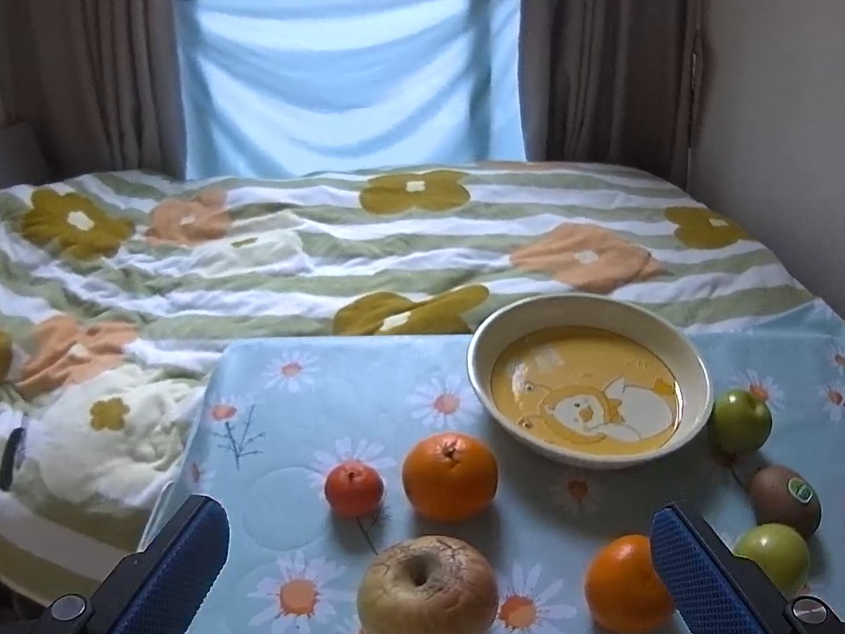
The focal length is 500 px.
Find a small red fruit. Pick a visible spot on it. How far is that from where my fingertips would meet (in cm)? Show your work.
Where the fingertips would meet: at (441, 488), depth ≈ 13.1 cm
Small red fruit: at (352, 486), depth ≈ 30.8 cm
Forward = object depth − fingertip depth = 30.8 − 13.1 = 17.7 cm
Right of the fingertips ≈ -5.7 cm
Down from the fingertips ≈ 4.7 cm
Total distance = √(forward² + right² + down²) = √(17.7² + (-5.7)² + 4.7²) = 19.2 cm
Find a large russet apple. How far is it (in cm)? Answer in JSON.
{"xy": [429, 597], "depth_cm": 21.6}
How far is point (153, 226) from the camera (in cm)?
109.2
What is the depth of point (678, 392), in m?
0.388
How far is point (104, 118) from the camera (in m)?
1.153
